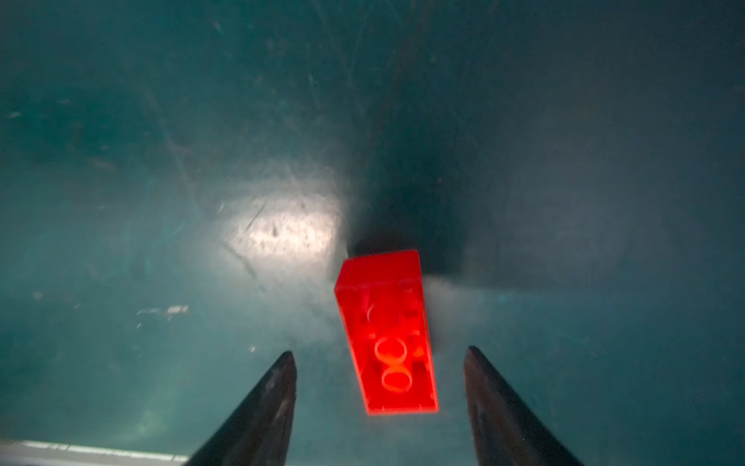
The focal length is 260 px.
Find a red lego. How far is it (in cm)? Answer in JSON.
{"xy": [378, 284], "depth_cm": 9.2}
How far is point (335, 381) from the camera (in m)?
0.144
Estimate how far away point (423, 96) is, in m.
0.091
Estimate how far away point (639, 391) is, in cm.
12.9
